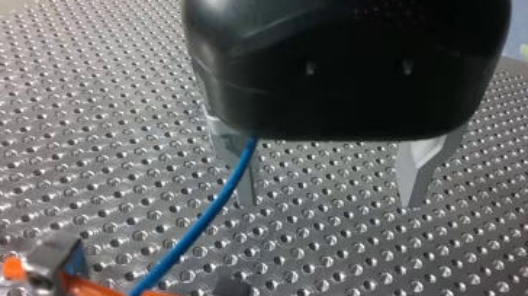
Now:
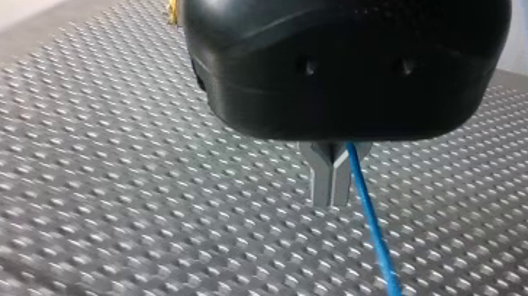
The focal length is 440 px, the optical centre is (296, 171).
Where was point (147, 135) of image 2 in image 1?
[92, 100]
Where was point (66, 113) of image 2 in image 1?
[12, 79]
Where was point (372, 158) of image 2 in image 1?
hidden
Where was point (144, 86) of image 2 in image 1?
[96, 56]
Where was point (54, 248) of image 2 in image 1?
out of view
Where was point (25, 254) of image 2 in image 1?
out of view
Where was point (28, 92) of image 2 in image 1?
out of view
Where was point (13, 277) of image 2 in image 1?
out of view
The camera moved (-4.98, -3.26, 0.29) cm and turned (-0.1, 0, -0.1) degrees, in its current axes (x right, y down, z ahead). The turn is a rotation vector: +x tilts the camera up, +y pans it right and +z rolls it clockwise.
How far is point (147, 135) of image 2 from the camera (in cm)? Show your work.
Match in image 1: (92, 100)
Lens distortion: small
Corrected for the turn = (92, 100) rotated by (0.1, 0, 0.1) degrees = (92, 99)
Shift in x = 92 - 147 = -55 px
Pixels from centre = 92 - 296 = -204 px
Depth = (focal length * move right - pixels from centre * move ahead) / shift = (440 * (-4.98) - (-204) * 0.29) / (-55) = (-2191.2 - (-59.16)) / (-55) = -2132.04 / (-55) = 38.8 cm
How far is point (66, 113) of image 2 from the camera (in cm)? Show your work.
Match in image 1: (12, 79)
Lens distortion: small
Corrected for the turn = (12, 79) rotated by (0.1, 0, 0.1) degrees = (12, 78)
Shift in x = 12 - 66 = -54 px
Pixels from centre = 12 - 296 = -284 px
Depth = (focal length * move right - pixels from centre * move ahead) / shift = (440 * (-4.98) - (-284) * 0.29) / (-54) = (-2191.2 - (-82.36)) / (-54) = -2108.84 / (-54) = 39.1 cm
